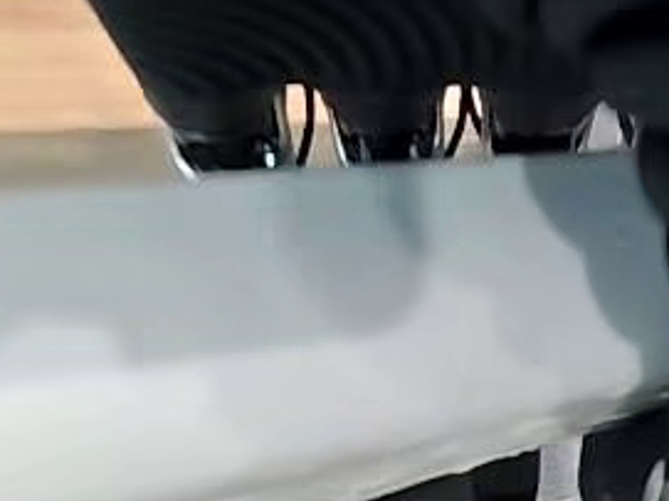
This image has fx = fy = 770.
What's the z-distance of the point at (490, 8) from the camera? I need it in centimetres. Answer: About 7.0 centimetres.
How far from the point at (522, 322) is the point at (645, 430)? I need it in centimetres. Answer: About 3.0 centimetres.
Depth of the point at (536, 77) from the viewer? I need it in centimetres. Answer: About 8.0 centimetres.
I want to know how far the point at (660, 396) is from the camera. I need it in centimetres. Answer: About 8.2 centimetres.
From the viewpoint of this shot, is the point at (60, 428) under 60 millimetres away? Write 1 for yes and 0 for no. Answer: 0
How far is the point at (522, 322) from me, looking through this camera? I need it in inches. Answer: About 3.0 inches.
